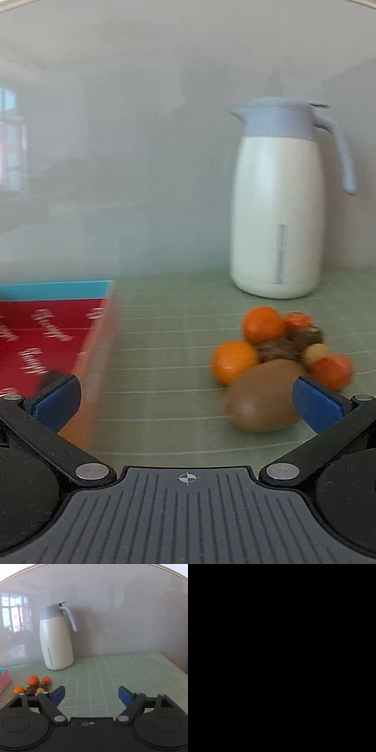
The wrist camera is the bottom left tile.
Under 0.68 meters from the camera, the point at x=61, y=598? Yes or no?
yes
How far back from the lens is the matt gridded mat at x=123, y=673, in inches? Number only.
14.3
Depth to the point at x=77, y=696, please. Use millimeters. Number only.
278
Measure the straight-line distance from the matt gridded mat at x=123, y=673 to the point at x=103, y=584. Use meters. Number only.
0.405
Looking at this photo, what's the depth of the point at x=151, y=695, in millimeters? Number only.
246
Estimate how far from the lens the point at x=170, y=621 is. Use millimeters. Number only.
495
